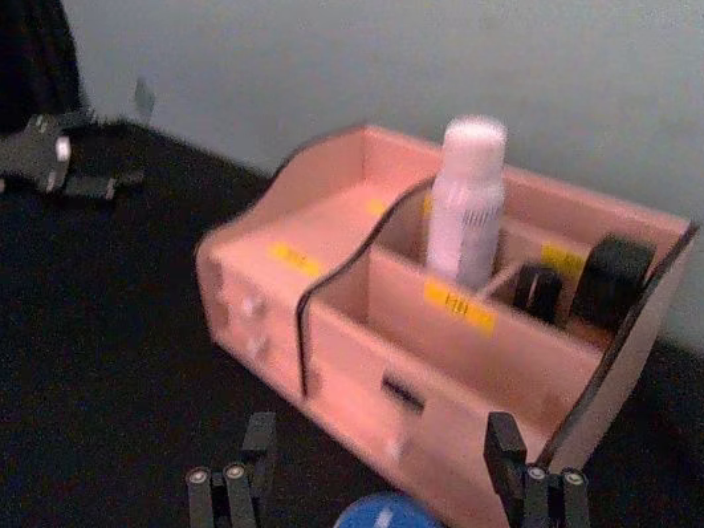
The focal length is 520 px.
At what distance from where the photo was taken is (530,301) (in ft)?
0.978

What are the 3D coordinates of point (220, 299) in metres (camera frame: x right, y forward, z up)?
(-0.103, 0.411, -0.028)

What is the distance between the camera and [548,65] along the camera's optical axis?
1.355 ft

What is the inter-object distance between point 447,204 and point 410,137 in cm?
24.5

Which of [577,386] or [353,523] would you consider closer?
[353,523]

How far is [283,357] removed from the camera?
381mm

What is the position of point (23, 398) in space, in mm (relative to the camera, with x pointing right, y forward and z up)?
(-239, 379, -98)

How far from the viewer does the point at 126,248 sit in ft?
1.810

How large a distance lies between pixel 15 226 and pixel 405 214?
1.566 ft

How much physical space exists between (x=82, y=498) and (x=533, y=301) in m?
0.293

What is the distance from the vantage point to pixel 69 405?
374 mm

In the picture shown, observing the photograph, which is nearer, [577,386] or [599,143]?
[577,386]

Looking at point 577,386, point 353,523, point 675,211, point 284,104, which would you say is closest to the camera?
point 353,523

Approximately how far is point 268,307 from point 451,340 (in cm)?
12.8

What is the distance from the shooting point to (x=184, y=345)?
427 mm

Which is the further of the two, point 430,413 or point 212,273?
point 212,273

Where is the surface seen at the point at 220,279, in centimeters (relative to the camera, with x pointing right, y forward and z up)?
(-10.1, 40.4, -1.2)

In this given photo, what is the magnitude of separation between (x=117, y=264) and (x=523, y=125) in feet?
1.342

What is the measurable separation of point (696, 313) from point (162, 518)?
0.421 m

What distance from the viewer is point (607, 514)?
298mm

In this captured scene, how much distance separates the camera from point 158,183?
686mm

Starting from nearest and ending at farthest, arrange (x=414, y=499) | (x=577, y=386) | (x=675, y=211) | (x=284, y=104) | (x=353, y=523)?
(x=353, y=523) < (x=577, y=386) < (x=414, y=499) < (x=675, y=211) < (x=284, y=104)

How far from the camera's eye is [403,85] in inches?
20.18
